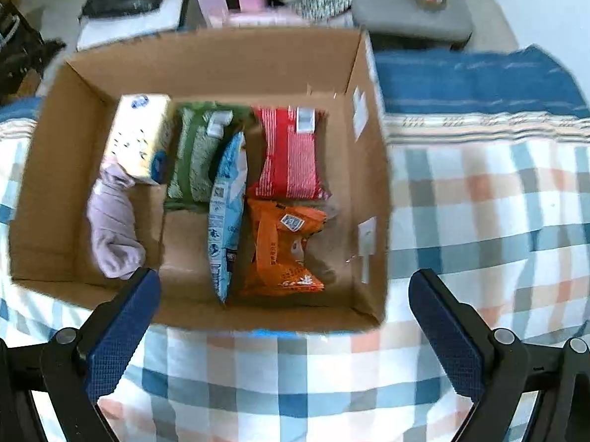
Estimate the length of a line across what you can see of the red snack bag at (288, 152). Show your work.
Real span ≈ 9.4 cm
Endpoints: (288, 107), (288, 198)
Apparent span = 198 - 107 = 91 px
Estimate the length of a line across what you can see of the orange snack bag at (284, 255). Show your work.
Real span ≈ 8.2 cm
Endpoints: (282, 295), (288, 206)
Apparent span = √((288 - 282)² + (295 - 206)²) = 89 px
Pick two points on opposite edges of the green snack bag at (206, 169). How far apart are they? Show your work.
Real span ≈ 11.2 cm
Endpoints: (200, 210), (216, 103)
Apparent span = √((216 - 200)² + (210 - 103)²) = 108 px
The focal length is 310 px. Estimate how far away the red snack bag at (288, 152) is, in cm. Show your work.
Distance = focal length · real span / apparent span = 310 · 9.4 / 91 = 32.0 cm
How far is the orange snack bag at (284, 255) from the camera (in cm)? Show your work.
Distance = focal length · real span / apparent span = 310 · 8.2 / 89 = 28.6 cm
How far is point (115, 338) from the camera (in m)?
0.070
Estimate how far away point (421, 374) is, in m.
0.254
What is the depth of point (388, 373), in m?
0.258
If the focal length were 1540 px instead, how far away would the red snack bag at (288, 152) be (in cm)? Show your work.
Distance = focal length · real span / apparent span = 1540 · 9.4 / 91 = 159.1 cm
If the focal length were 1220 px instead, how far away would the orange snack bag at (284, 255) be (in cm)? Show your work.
Distance = focal length · real span / apparent span = 1220 · 8.2 / 89 = 112.4 cm
